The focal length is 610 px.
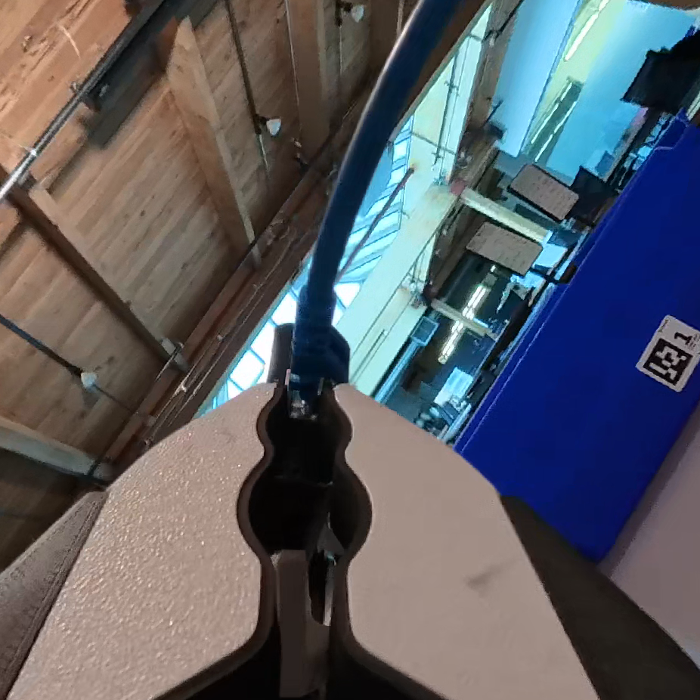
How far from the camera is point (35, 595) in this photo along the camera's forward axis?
7.1 centimetres

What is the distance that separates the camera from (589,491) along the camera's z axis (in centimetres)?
36.6

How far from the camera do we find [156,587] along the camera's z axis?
7.3cm

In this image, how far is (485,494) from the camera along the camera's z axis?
9.5cm

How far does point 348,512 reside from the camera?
3.98 inches

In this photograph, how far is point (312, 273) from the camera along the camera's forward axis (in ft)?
0.40

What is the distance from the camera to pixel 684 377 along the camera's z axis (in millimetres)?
388

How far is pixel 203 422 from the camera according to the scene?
0.11 meters

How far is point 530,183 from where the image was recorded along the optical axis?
331.7cm
